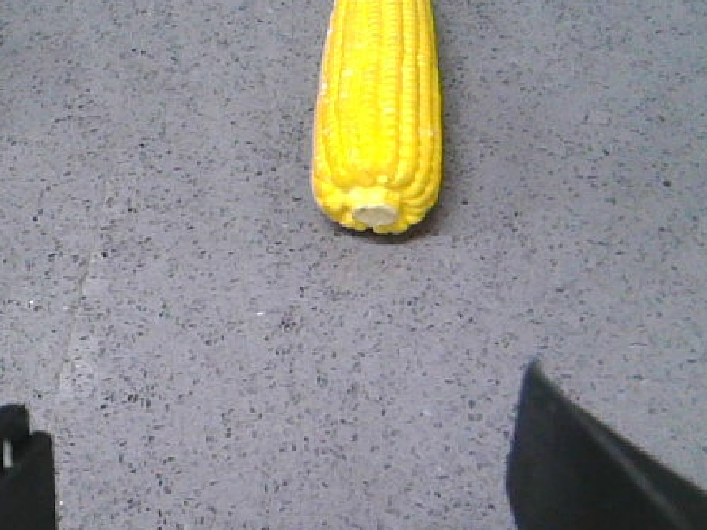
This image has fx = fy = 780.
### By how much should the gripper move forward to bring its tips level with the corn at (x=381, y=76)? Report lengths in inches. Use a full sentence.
Counting only the direction the gripper points, the corn at (x=381, y=76) is ahead of the jaw tips by 8.5 in.

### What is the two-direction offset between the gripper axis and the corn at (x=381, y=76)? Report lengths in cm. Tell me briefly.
Shift 4.3 cm to the right and 2.3 cm up.

